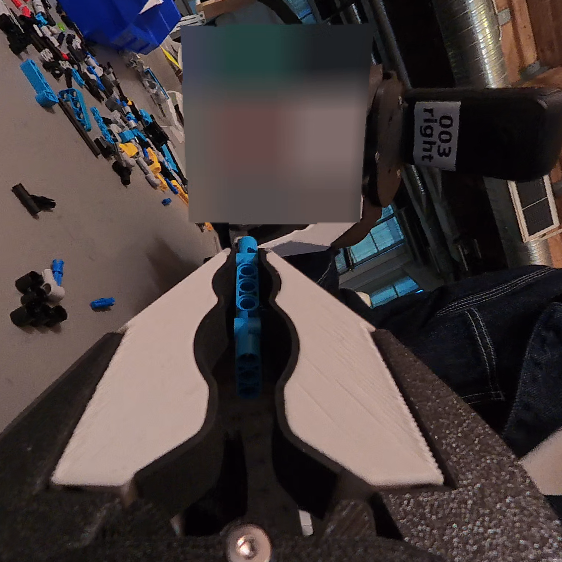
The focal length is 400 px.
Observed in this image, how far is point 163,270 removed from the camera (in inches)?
13.05

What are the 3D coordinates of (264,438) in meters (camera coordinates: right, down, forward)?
(-0.013, 0.114, 0.285)

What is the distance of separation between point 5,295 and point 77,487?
130mm

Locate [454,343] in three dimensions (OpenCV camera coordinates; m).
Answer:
(0.163, 0.060, 0.393)

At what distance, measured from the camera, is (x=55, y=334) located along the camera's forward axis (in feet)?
0.57

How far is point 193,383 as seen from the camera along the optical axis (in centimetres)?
7.9

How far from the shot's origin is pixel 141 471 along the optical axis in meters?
0.06

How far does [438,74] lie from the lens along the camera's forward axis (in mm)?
4464

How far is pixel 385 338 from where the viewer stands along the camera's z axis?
94 millimetres

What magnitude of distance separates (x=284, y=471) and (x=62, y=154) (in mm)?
267

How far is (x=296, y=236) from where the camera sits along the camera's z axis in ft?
0.59

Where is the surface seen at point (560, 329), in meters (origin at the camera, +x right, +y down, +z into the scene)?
(0.229, 0.041, 0.347)

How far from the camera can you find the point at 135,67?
60.3 centimetres

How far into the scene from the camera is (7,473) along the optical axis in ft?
0.20

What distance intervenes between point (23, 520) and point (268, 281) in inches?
3.25
